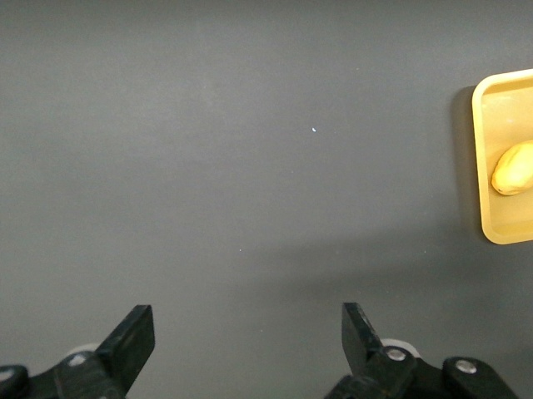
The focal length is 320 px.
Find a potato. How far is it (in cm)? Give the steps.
Location: (515, 169)
Opposite edges: (511, 147), (511, 195)
Apparent size = 195 - 147 = 48 px
Physical size: about 7.5 cm
Depth = focal length * physical size / apparent size = 320 * 7.5 / 48 = 50.0 cm
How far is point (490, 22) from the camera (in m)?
0.50
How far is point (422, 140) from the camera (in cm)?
51.6
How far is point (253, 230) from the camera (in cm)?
52.5
